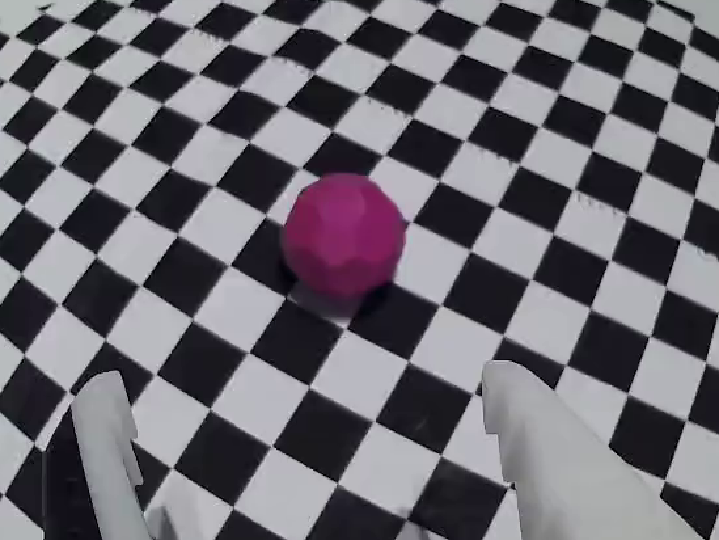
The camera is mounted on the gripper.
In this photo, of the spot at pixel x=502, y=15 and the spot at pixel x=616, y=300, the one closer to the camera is the spot at pixel x=616, y=300.
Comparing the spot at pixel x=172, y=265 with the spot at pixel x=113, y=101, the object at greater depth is the spot at pixel x=113, y=101.
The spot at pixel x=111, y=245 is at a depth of twenty-two centimetres.
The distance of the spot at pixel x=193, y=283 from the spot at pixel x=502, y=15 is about sixteen centimetres.
